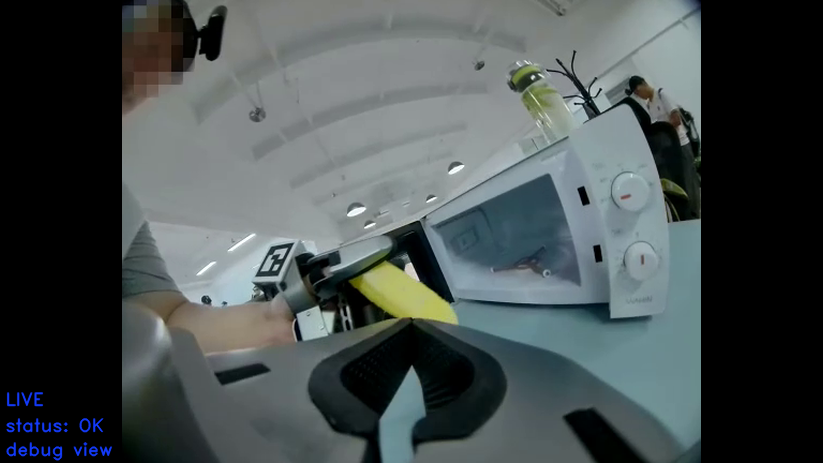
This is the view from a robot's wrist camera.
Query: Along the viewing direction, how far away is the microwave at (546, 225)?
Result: 0.37 metres.
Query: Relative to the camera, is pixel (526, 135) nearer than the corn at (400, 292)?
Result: No.
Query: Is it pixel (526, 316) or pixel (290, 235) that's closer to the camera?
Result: Pixel (526, 316).
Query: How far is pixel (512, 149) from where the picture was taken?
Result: 3.84 metres.
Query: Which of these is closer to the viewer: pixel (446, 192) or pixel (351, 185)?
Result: Pixel (351, 185).
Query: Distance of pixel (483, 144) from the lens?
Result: 4.52 metres.
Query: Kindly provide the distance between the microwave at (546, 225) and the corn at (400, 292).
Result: 0.44 metres.
